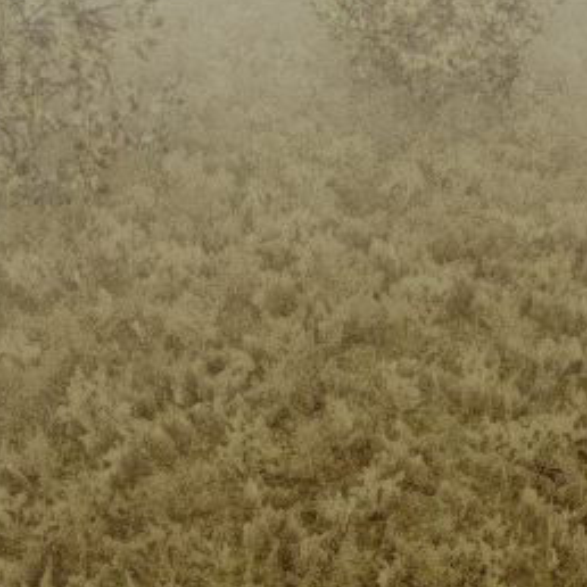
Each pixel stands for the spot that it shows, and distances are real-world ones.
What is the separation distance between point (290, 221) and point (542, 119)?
3.31m

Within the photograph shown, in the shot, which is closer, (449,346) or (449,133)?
(449,346)

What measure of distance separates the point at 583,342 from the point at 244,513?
3.30 metres

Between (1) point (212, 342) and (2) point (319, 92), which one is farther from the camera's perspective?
(2) point (319, 92)

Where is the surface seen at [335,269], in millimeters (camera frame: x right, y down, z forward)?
(381, -189, 6574)

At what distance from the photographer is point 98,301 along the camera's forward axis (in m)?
6.98

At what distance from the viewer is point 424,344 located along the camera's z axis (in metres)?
6.69

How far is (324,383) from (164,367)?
1.36 m

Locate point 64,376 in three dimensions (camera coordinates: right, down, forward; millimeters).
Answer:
(-1856, 696, 5893)

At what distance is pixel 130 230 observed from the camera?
7480mm

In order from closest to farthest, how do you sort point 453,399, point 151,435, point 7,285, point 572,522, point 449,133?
point 572,522, point 151,435, point 453,399, point 7,285, point 449,133

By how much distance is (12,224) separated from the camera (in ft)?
24.2

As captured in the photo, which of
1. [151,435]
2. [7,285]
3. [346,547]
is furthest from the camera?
[7,285]

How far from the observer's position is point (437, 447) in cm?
561

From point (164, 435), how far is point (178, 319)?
108 centimetres

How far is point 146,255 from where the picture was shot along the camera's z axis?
711cm

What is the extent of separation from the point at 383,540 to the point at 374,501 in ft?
0.94

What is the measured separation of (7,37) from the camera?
26.0ft

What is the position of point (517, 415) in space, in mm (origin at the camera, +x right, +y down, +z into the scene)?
(1864, 1030, 5970)

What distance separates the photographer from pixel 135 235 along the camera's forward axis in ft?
26.1

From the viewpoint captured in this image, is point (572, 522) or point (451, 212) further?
point (451, 212)

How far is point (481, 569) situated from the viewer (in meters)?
4.97

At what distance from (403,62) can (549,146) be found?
2.01 m
